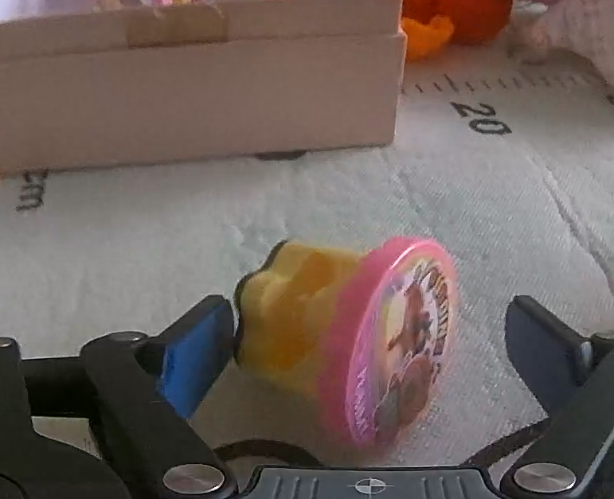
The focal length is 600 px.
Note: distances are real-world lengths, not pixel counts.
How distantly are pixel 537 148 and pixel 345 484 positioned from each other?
0.227 metres

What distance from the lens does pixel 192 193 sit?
8.99 inches

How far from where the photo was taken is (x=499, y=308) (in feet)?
0.616

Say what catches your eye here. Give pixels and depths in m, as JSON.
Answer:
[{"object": "play mat", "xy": [526, 193], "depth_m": 0.231}, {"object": "pink lid", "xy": [357, 337], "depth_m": 0.115}, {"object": "pink box", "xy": [159, 81], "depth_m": 0.215}]

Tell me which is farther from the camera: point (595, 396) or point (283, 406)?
point (283, 406)

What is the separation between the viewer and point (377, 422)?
12.7cm

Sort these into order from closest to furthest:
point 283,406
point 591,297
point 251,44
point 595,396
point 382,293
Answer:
1. point 595,396
2. point 382,293
3. point 283,406
4. point 591,297
5. point 251,44

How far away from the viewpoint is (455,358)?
0.174 meters

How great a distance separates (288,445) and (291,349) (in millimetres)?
40

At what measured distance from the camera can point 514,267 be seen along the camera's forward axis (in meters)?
0.201

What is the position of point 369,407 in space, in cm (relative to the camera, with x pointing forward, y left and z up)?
(12.3, -1.3, -3.4)

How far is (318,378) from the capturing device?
0.120 m

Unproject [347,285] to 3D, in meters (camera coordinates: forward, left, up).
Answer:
(0.121, -0.008, -0.007)

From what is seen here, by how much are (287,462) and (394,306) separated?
5.7 centimetres

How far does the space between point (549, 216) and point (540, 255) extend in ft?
0.079

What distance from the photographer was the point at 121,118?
222 millimetres

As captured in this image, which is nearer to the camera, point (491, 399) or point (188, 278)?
point (491, 399)

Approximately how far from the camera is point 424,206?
224 millimetres
